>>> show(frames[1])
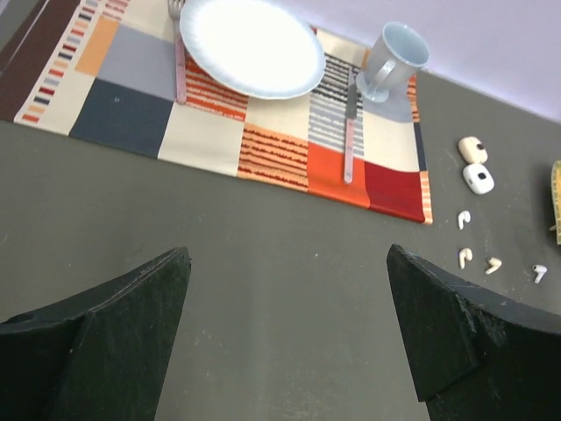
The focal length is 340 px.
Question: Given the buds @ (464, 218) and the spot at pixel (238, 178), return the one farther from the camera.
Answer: It's the buds @ (464, 218).

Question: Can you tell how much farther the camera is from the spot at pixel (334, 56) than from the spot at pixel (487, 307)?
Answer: 19.4 inches farther.

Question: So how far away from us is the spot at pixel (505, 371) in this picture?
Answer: Somewhere near 2.7 inches.

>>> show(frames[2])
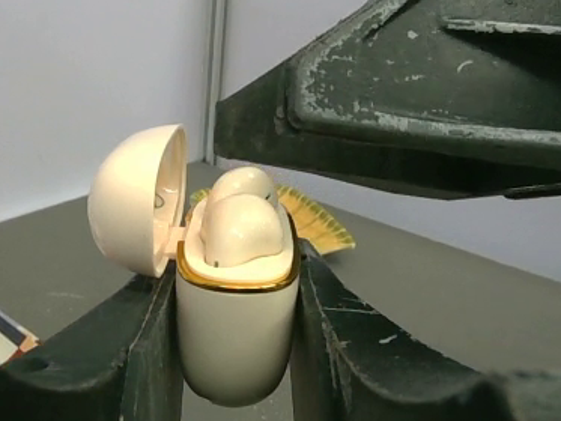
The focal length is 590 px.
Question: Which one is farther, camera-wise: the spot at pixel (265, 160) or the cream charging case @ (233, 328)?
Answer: That would be the spot at pixel (265, 160).

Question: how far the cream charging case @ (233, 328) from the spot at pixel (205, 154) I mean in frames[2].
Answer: approx 39.6 inches

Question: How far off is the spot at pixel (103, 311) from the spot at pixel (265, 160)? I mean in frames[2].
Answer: My estimate is 2.3 inches.

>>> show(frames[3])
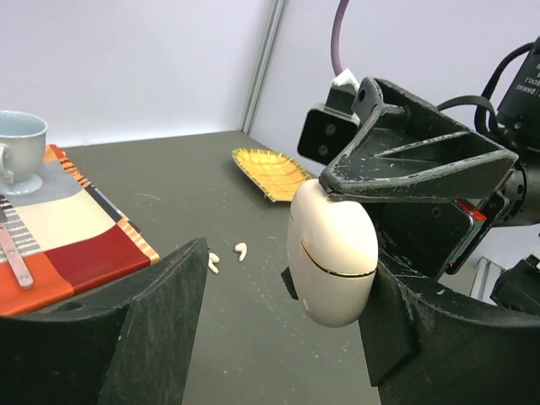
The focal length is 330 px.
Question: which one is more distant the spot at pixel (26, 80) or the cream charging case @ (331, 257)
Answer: The spot at pixel (26, 80).

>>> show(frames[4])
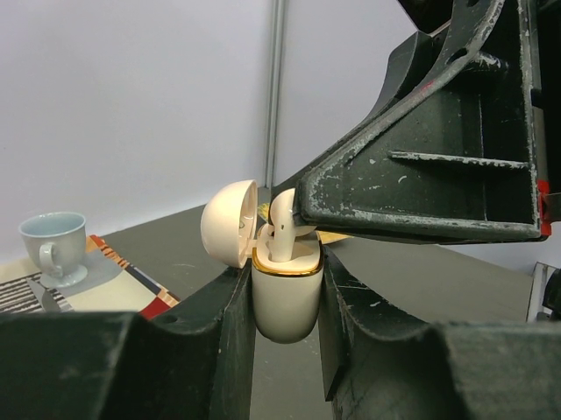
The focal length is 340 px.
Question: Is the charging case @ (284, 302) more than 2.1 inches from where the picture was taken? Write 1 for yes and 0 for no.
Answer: 1

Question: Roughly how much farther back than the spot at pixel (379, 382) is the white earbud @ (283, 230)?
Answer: Estimated 2.0 inches.

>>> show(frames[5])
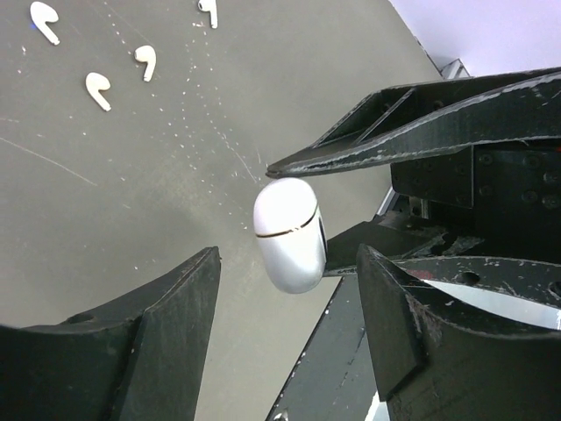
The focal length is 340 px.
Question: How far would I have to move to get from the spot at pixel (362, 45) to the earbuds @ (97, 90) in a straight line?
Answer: They're about 14.6 inches apart.

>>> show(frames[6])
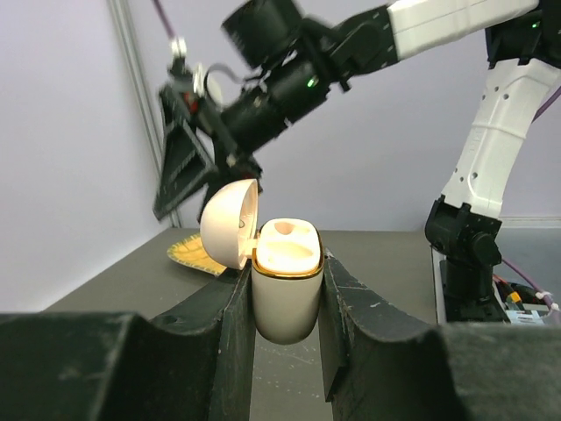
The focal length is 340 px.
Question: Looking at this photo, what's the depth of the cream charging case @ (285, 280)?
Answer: Estimated at 4.1 inches.

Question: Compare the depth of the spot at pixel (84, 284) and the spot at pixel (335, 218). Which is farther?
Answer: Looks like the spot at pixel (335, 218).

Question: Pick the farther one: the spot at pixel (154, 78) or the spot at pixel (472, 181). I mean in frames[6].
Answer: That would be the spot at pixel (154, 78).

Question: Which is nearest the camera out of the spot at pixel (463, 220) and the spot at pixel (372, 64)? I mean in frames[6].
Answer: The spot at pixel (372, 64), it seems.

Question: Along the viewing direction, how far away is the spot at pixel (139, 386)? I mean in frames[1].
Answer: Approximately 4.0 inches.

